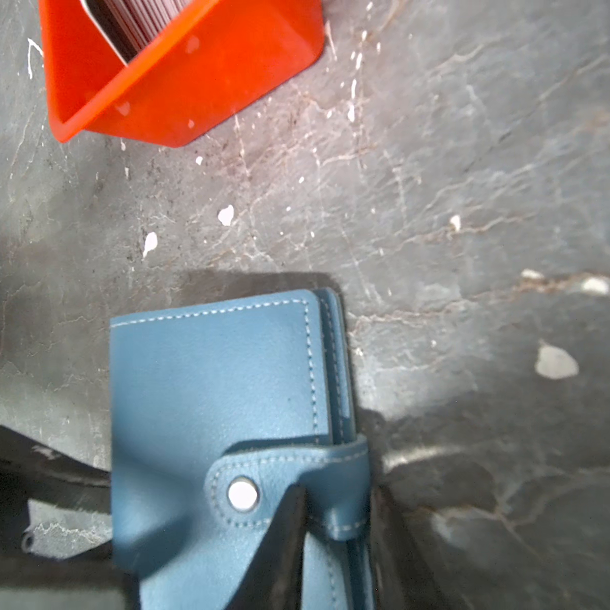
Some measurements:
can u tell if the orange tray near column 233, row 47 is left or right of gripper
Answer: left
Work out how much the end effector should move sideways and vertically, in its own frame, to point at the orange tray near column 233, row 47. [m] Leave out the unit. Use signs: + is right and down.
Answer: (-0.026, -0.104)
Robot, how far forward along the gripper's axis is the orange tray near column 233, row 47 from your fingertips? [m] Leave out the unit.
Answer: 0.046
